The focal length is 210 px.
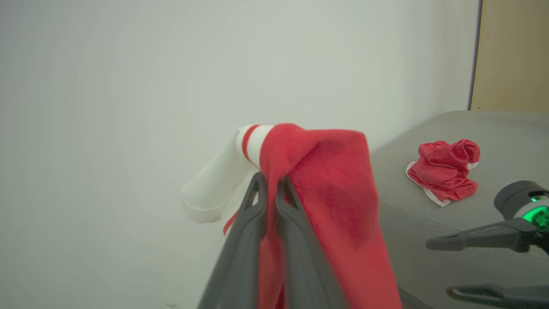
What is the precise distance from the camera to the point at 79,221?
0.374 meters

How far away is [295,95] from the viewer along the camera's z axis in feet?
2.000

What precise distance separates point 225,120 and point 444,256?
0.564m

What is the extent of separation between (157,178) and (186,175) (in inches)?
2.35

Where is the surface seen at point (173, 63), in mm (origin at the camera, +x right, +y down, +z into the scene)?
(-202, -171, 412)

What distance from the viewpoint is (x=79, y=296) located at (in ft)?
1.277

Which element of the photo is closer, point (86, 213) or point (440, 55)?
point (86, 213)

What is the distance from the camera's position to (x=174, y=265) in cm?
49.8

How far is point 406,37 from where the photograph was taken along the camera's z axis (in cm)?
89.3

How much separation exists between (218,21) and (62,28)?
0.266m

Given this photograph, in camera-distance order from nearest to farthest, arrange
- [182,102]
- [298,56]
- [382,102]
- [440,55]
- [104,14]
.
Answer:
[104,14], [182,102], [298,56], [382,102], [440,55]

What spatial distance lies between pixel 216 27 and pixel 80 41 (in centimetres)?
24.2

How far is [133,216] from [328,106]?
0.610 meters

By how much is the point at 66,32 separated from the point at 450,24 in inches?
66.16

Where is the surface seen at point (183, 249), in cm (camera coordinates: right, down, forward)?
(-22.0, 24.3, 50.3)

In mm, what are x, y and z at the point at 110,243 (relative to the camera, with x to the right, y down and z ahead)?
(-331, 190, 409)

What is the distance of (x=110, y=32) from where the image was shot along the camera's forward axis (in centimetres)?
33.9

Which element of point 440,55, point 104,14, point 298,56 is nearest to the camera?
point 104,14

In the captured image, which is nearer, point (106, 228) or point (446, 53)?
point (106, 228)

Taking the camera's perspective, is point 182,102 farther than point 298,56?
No

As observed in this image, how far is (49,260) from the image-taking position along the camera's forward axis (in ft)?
1.157

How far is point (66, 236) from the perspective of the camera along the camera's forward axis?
36.5cm

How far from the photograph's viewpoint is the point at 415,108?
3.464 ft
